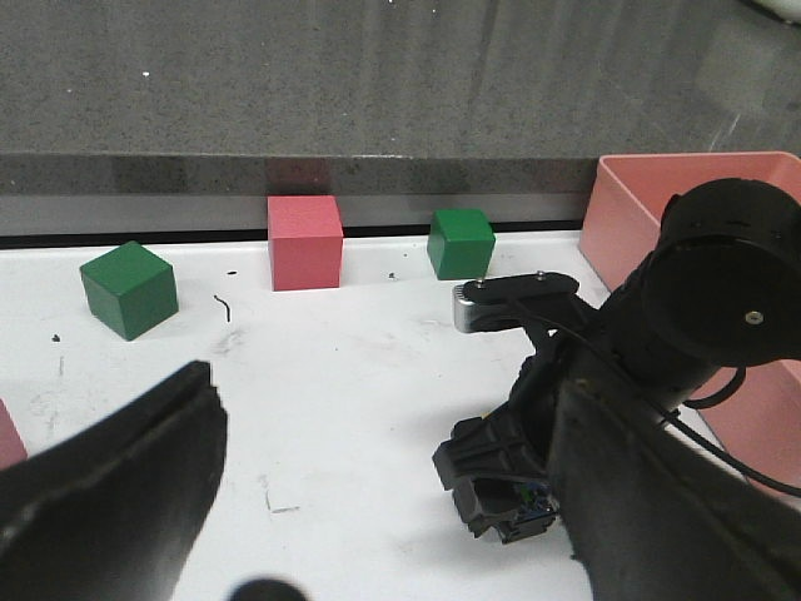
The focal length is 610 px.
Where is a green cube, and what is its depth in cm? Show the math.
Location: (129, 282)
Endpoints: (90, 310), (172, 269)
Span in the image = √((172 − 90)² + (310 − 269)²) = 92 px
Actual span ≈ 7.2 cm
Depth = focal length × actual span / span in the image = 610 × 7.2 / 92 = 47.7 cm
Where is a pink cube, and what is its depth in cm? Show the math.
Location: (304, 226)
Endpoints: (304, 197), (307, 288)
Span in the image = √((307 − 304)² + (288 − 197)²) = 91 px
Actual span ≈ 8.2 cm
Depth = focal length × actual span / span in the image = 610 × 8.2 / 91 = 55.0 cm
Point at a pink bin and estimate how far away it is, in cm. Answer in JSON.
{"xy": [757, 425], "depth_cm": 43.5}
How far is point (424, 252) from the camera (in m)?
0.614
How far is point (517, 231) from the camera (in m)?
0.664
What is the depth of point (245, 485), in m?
0.403
